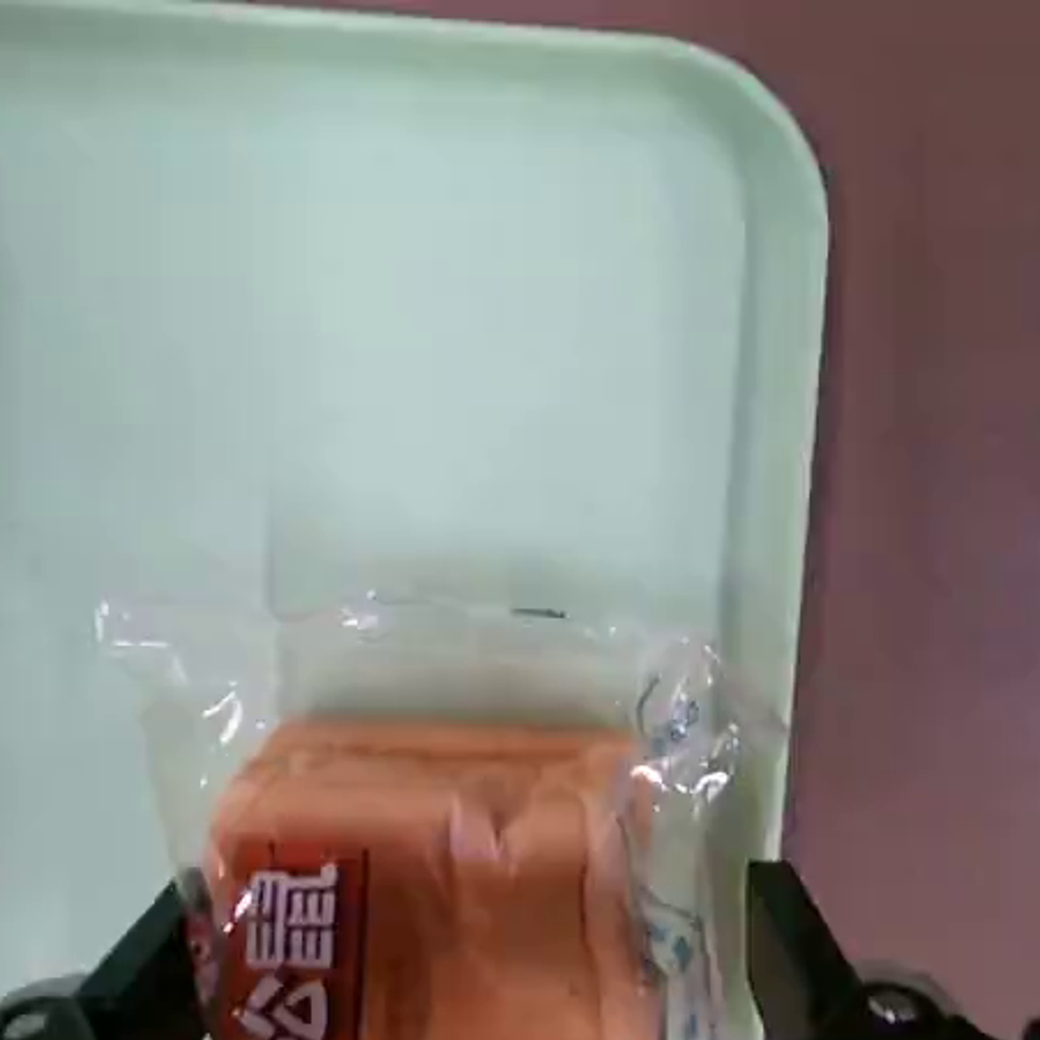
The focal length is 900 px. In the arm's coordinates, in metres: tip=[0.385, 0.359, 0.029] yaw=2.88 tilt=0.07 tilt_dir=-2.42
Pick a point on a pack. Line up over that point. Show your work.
Pack: pixel (450, 900)
Spot straight below the gripper: (495, 870)
Gap right in the picture ≈ -0.007 m
Gap up in the picture ≈ 0.005 m (as if seen from straight overhead; perspective puts the point's pixel below the landing spot)
Picture right, in the arm's axes = (cos(yaw), sin(yaw)) = (cos(2.88), sin(2.88)) = (-0.966, 0.259)
Picture up, in the arm's axes = (-sin(yaw), cos(yaw)) = (-0.259, -0.966)
Move = gap right × picture right + gap up × picture up = -0.007 × (-0.966, 0.259) + 0.005 × (-0.259, -0.966) = (0.005, -0.007) m
New position = tip + move = (0.385, 0.359) + (0.005, -0.007) = (0.390, 0.352) m
Distance to move = √(0.005² + (-0.007)²) = 0.009 m
Lined up already (within 0.02 m)? 0.009 < 0.02, so yes
